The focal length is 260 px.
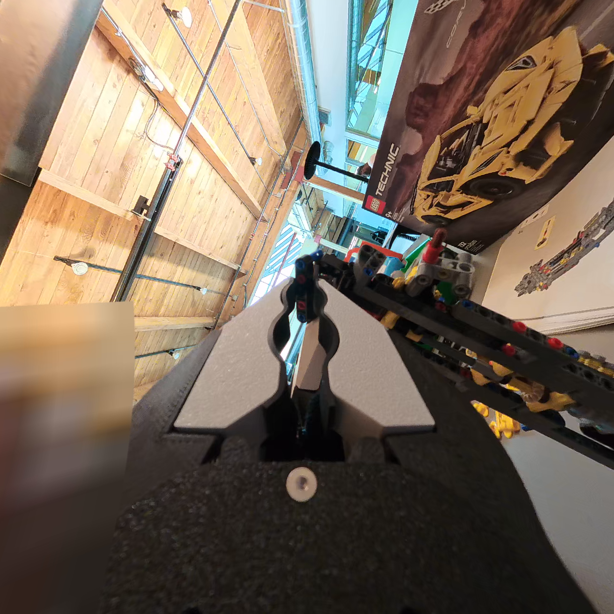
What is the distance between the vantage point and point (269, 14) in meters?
3.625

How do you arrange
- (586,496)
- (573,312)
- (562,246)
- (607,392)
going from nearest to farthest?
(607,392), (586,496), (573,312), (562,246)

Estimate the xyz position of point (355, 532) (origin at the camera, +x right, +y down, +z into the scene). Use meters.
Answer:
(0.008, 0.038, 0.044)

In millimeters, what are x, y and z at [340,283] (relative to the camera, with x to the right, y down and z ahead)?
(18, -13, 144)

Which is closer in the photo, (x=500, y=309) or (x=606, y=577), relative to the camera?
(x=606, y=577)

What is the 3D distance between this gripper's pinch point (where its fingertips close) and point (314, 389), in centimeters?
7.2

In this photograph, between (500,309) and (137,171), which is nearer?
(500,309)

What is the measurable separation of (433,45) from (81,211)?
3.141 meters

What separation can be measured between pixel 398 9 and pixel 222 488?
5.211m

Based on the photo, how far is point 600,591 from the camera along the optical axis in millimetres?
155

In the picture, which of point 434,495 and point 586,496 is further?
point 586,496

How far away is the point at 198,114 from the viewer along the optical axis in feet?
10.381

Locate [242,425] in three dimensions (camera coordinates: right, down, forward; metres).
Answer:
(-0.016, 0.030, 0.065)

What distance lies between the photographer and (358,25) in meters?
3.783

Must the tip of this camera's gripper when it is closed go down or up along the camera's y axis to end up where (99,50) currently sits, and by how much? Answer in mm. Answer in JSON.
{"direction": "up", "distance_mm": 2031}

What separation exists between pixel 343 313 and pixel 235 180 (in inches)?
176.53

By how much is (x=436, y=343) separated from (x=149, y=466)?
15.6 centimetres

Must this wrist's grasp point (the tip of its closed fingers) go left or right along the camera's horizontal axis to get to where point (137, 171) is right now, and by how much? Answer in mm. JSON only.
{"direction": "left", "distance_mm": 1799}

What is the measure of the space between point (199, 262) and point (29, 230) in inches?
92.40

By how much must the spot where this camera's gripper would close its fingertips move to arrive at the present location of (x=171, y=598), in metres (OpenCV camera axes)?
(-0.019, 0.058, -0.115)

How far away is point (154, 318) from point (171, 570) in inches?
174.02

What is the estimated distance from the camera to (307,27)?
3.080m

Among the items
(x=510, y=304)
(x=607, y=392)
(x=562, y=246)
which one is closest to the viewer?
(x=607, y=392)

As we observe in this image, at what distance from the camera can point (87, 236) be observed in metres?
2.540

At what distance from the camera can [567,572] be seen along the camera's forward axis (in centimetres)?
4.3

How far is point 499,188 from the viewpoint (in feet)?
1.262

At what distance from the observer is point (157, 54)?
8.093 feet
